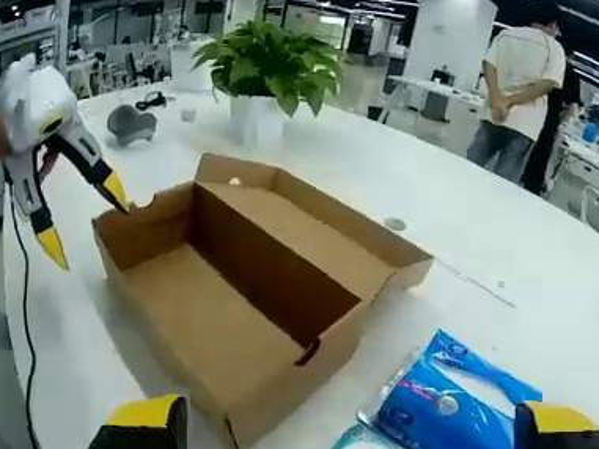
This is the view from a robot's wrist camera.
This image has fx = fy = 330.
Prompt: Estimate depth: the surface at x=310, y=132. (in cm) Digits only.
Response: 94.6

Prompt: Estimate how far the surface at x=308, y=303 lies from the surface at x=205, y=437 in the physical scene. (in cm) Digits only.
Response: 16.5

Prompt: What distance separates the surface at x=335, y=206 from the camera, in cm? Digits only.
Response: 47.2

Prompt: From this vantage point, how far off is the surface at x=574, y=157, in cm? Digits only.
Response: 205.6

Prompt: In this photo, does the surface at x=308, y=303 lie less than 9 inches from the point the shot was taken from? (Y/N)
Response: N

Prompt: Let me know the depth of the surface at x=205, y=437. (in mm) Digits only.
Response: 236

